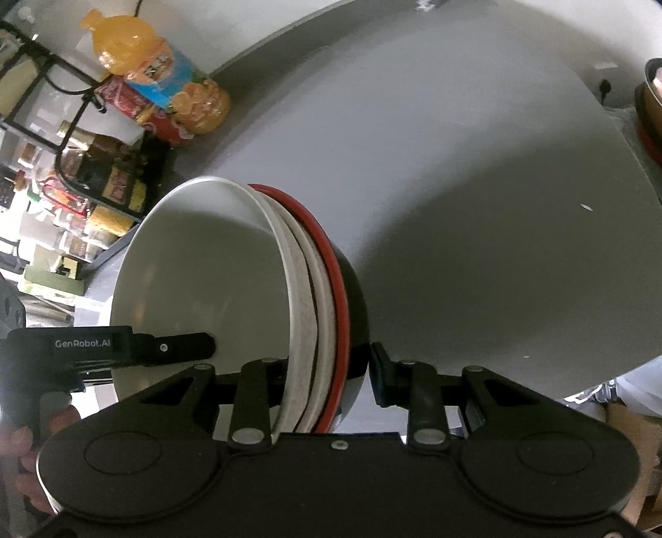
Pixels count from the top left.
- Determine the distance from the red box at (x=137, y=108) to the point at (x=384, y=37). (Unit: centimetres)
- That's roughly 36.5 cm.
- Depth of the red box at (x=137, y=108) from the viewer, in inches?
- Maybe 13.1 in.
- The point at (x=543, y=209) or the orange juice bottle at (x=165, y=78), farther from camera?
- It would be the orange juice bottle at (x=165, y=78).
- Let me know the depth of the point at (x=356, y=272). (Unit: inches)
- Estimated at 9.4 in.
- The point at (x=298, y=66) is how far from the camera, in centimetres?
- It's 35.7 cm away.
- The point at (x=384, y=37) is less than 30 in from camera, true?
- yes
